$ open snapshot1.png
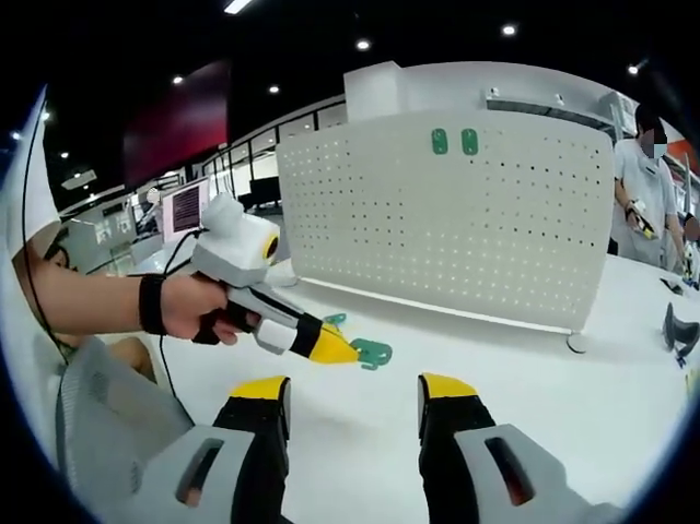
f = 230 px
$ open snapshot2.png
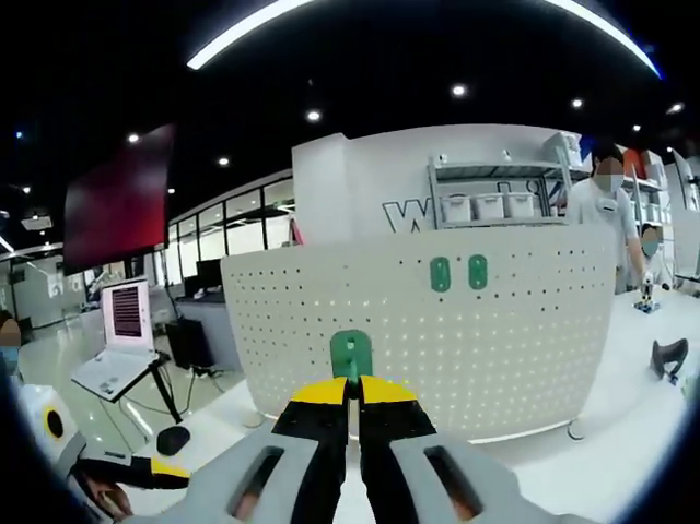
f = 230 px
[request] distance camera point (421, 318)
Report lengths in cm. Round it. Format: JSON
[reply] {"answer_cm": 30}
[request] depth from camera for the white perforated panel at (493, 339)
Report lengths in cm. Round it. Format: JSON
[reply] {"answer_cm": 27}
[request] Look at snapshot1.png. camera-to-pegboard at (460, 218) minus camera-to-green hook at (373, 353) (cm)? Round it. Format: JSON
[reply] {"answer_cm": 14}
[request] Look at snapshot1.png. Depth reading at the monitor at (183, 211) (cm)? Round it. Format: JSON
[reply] {"answer_cm": 71}
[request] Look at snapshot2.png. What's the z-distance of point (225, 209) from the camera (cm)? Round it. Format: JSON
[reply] {"answer_cm": 410}
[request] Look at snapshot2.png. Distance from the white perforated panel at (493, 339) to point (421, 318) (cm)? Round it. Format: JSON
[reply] {"answer_cm": 11}
